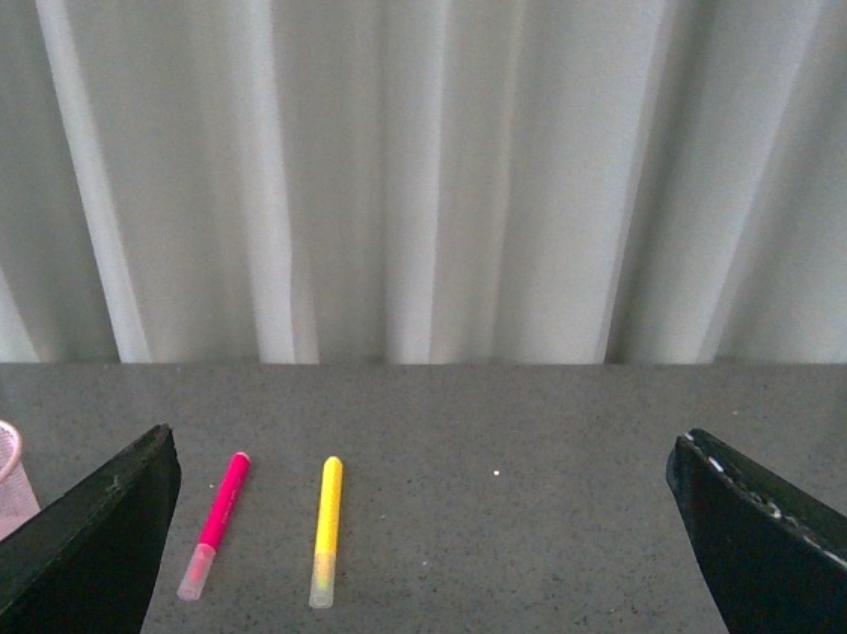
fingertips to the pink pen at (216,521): 393 mm
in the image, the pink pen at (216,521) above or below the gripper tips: below
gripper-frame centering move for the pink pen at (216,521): left by 121 mm / down by 292 mm
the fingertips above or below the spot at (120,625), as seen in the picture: above
